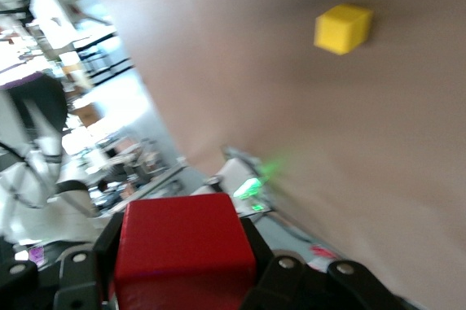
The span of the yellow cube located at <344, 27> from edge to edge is 7.4 cm.
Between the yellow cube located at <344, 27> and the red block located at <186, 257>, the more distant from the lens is the yellow cube.
